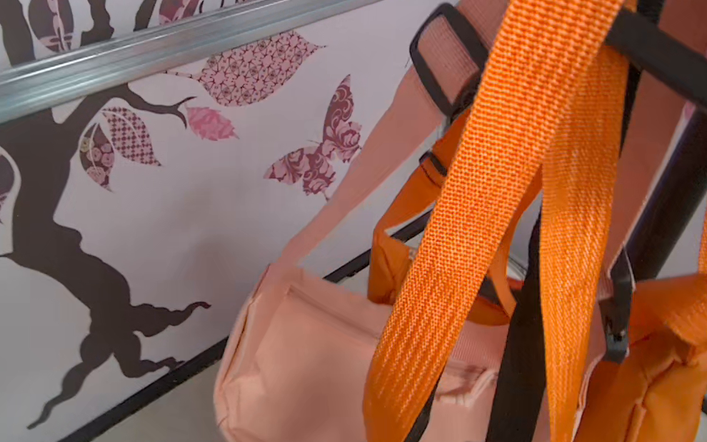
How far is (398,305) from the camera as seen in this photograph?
0.16 metres

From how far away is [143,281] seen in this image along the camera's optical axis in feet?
1.89

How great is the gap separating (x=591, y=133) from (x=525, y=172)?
0.161 ft

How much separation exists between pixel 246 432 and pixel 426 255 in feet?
0.86

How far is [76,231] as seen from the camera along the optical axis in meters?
0.49

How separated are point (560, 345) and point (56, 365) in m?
0.57

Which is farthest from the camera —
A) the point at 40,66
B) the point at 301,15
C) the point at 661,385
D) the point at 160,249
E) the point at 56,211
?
the point at 160,249

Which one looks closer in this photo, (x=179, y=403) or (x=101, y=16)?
(x=101, y=16)

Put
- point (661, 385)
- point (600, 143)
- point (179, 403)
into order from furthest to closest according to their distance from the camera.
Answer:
point (179, 403), point (661, 385), point (600, 143)

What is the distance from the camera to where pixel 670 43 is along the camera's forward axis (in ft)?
0.49

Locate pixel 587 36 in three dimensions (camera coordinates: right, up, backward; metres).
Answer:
(0.055, 0.042, -0.120)

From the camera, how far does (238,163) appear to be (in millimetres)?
596

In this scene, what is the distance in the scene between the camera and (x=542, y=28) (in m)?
0.12

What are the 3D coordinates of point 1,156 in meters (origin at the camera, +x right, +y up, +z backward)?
(-0.317, 0.054, -0.400)

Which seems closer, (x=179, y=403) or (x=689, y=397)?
(x=689, y=397)

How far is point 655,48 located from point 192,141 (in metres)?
0.47

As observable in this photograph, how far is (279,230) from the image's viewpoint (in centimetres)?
70.7

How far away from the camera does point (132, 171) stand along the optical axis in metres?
0.50

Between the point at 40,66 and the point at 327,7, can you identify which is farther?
the point at 327,7

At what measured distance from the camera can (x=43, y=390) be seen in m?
0.55

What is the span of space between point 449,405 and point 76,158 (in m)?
0.40

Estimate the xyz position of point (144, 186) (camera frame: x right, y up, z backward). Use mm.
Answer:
(-237, 38, -518)

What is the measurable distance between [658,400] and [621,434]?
0.092ft
